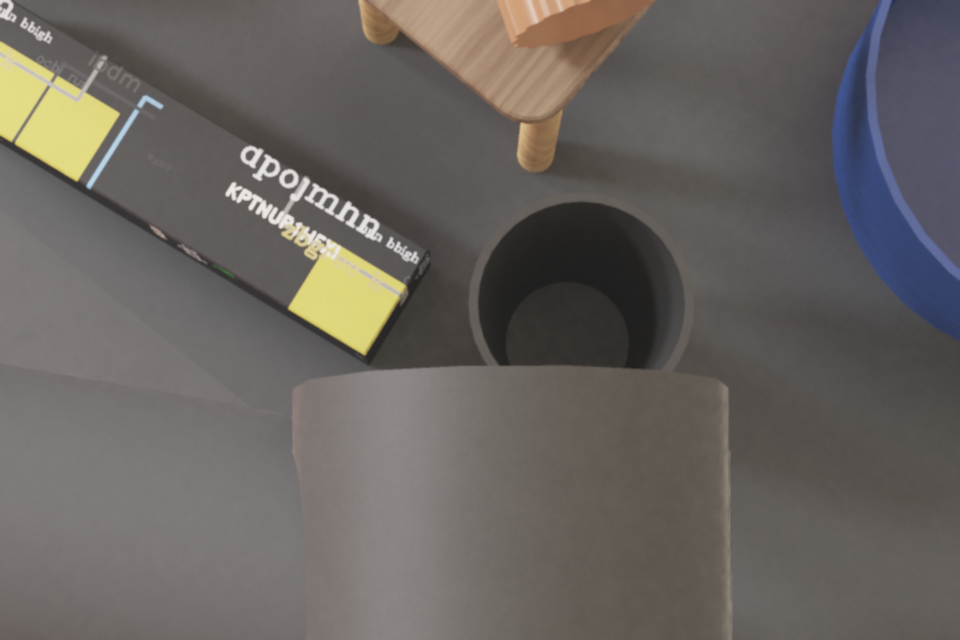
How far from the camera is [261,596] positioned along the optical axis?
1.335 feet

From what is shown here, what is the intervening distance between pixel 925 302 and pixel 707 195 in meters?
0.092

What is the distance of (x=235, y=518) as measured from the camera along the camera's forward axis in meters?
0.413

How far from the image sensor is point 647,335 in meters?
0.882

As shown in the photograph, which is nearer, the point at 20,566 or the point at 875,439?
the point at 20,566

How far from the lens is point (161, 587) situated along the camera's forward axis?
0.415 meters

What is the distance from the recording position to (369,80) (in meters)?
0.939

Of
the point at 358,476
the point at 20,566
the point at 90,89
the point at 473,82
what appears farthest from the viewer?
the point at 90,89

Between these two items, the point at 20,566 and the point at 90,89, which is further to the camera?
the point at 90,89

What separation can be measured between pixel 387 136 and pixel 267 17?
0.064m

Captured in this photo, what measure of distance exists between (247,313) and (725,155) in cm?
18.8

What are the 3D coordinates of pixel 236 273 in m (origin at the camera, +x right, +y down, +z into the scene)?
(-0.087, -0.017, 0.890)

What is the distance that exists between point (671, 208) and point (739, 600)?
0.147 metres

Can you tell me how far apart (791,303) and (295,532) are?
543 millimetres

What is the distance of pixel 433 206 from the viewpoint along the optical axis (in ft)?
3.061

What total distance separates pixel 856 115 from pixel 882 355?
0.340ft

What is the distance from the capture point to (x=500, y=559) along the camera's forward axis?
0.384 metres

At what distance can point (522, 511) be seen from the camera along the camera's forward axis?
15.14 inches

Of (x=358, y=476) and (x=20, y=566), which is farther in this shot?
(x=20, y=566)

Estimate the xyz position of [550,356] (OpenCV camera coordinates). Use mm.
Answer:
(26, 13, 922)

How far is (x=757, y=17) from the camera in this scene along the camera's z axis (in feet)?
3.093

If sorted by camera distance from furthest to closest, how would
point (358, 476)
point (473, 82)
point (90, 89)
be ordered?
point (90, 89)
point (473, 82)
point (358, 476)

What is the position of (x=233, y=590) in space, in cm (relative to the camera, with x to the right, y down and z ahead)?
(-4.0, 4.4, 40.9)
